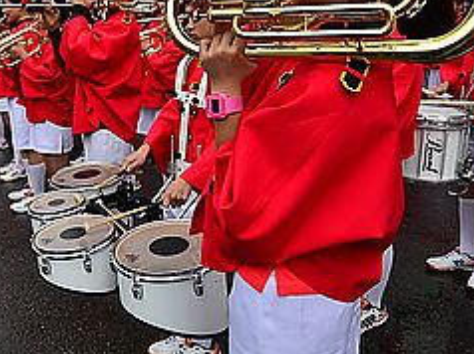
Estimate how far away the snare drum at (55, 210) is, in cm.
355.0
